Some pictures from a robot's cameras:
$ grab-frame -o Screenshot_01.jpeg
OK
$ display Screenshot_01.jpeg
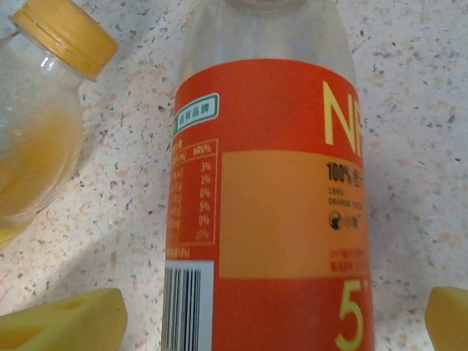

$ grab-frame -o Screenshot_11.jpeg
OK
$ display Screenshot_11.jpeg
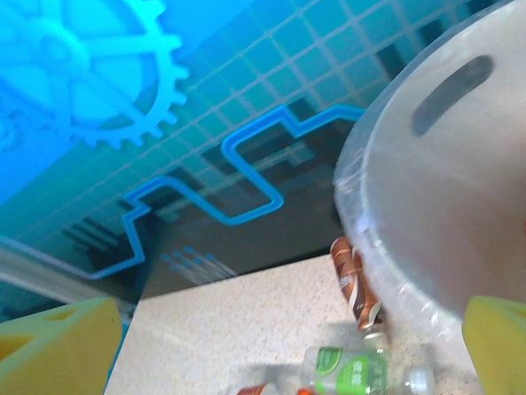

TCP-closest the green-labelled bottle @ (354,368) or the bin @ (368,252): the bin
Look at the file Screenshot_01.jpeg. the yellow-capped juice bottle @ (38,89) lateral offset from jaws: left: 87 mm
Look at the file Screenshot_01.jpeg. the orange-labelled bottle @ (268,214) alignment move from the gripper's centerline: left: 2 mm, up: 34 mm
